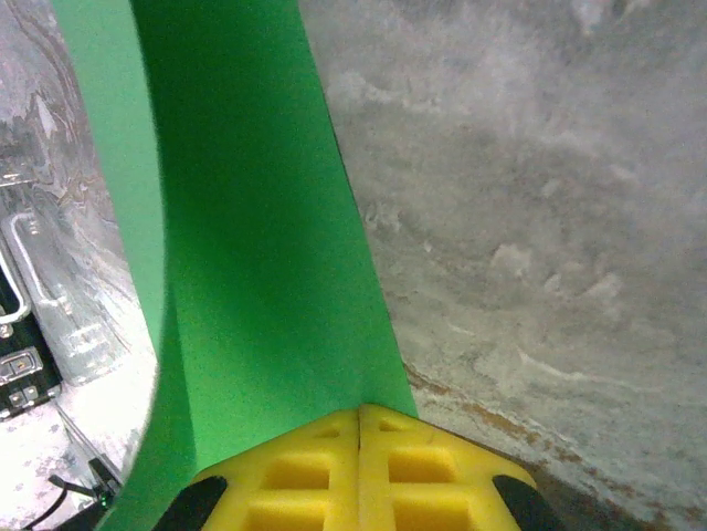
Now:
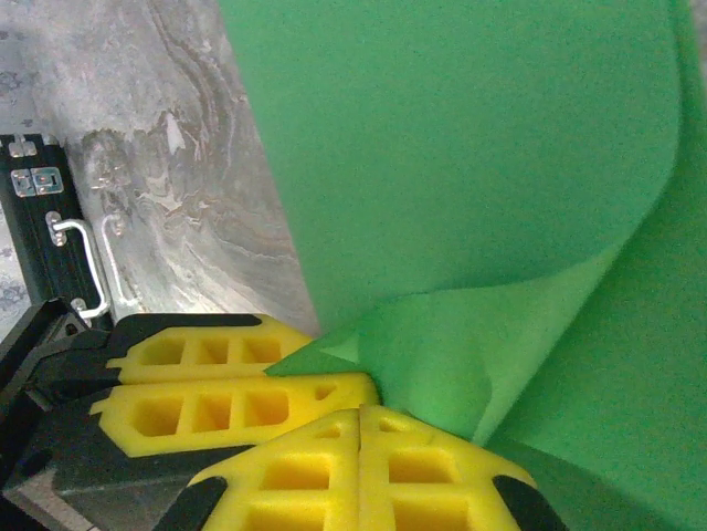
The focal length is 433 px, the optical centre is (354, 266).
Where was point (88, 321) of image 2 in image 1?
[9, 327]
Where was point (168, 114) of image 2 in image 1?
[36, 96]
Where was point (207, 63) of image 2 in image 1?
[56, 38]
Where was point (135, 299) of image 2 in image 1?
[54, 297]
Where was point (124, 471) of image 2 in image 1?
moved
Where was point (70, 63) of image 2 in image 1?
out of view
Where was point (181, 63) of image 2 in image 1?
[35, 40]
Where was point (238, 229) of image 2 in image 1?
[114, 207]
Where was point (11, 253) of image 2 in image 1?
out of view
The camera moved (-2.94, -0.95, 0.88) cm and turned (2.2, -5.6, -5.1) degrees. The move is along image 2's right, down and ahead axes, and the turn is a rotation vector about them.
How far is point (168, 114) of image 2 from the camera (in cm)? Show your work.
Match in image 1: (36, 96)
Lens distortion: small
Without the rotation = (36, 96) rotated by (-2.2, 5.6, 5.1) degrees = (115, 101)
Disparity in x = 115 - 168 = -53 px
Pixels from centre = 115 - 354 = -239 px
Depth = (focal length * move right - pixels from centre * move ahead) / disparity = (433 * (-2.94) - (-239) * 0.88) / (-53) = (-1273.02 - (-210.32)) / (-53) = -1062.7 / (-53) = 20.1 cm
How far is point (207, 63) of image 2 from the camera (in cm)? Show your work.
Match in image 1: (56, 38)
Lens distortion: small
Without the rotation = (56, 38) rotated by (-2.2, 5.6, 5.1) degrees = (138, 49)
Disparity in x = 138 - 207 = -69 px
Pixels from centre = 138 - 354 = -216 px
Depth = (focal length * move right - pixels from centre * move ahead) / disparity = (433 * (-2.94) - (-216) * 0.88) / (-69) = (-1273.02 - (-190.08)) / (-69) = -1082.94 / (-69) = 15.7 cm
